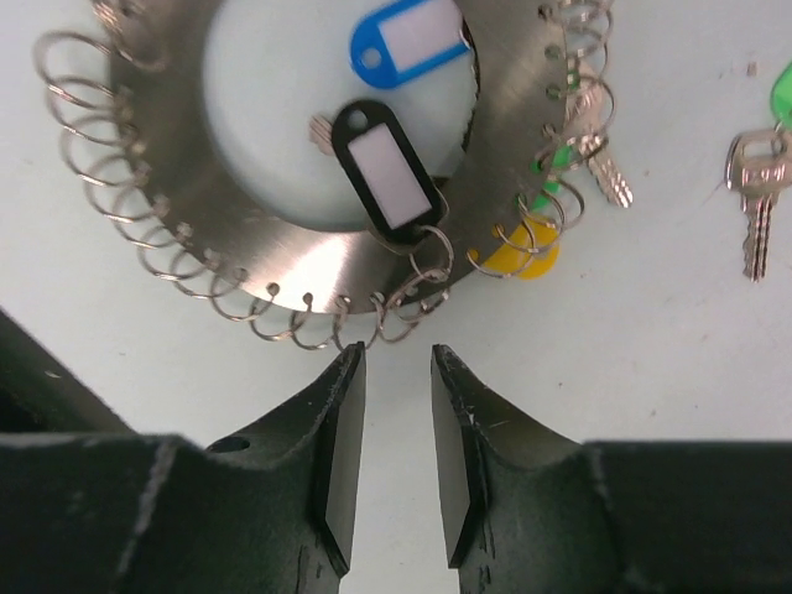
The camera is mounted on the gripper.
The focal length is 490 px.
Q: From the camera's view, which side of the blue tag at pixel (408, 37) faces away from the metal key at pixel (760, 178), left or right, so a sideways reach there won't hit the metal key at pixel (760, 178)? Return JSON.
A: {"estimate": "left"}
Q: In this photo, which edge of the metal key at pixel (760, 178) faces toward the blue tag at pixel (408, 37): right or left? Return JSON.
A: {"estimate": "left"}
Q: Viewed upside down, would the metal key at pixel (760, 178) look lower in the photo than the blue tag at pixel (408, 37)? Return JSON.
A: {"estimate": "no"}
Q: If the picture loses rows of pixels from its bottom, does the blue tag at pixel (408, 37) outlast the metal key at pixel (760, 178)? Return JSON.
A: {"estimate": "yes"}
